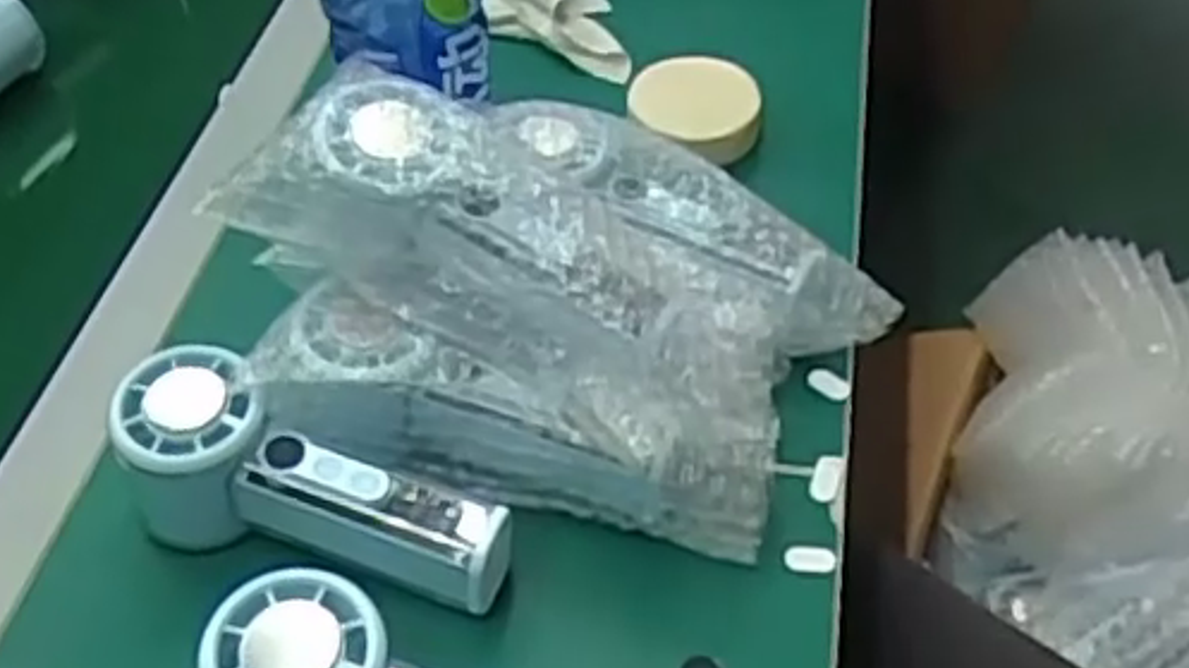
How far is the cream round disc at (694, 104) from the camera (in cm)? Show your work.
Endpoints: (626, 105), (762, 105)
True size ≈ 6.8 cm
Size in pixels = 762 − 626 = 136 px
Focal length ≈ 1360 px
Distance = focal length × true size / size in pixels = 1360 × 6.8 / 136 = 68.0 cm
